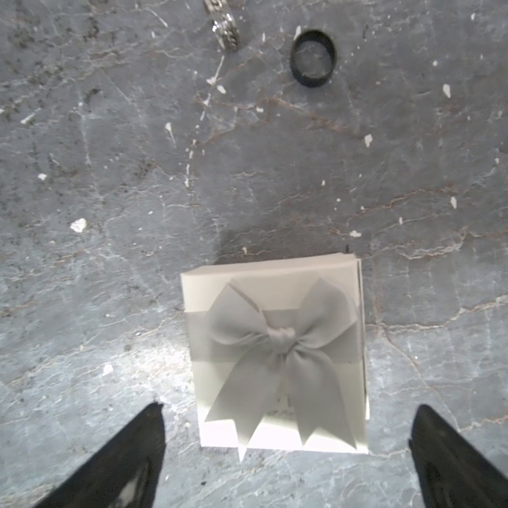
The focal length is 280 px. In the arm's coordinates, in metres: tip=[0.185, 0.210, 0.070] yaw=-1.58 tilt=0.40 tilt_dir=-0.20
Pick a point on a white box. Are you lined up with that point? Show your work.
White box: pixel (275, 351)
Spot straight below the gripper: (292, 394)
Gap right in the image ≈ -0.006 m
Gap up in the image ≈ 0.015 m
Image right, in the arm's axes = (cos(yaw), sin(yaw)) = (cos(-1.58), sin(-1.58)) = (-0.009, -1.000)
Image up, in the arm's axes = (-sin(yaw), cos(yaw)) = (1.000, -0.009)
Move = gap right · image right + gap up · image up = -0.006 · (-0.009, -1.000) + 0.015 · (1.000, -0.009) = (0.015, 0.006) m
New position = tip + move = (0.185, 0.210) + (0.015, 0.006) = (0.200, 0.216) m
Length of the move = √(0.015² + 0.006²) = 0.016 m
Lined up (within 0.02 m)? 0.016 < 0.02, so yes
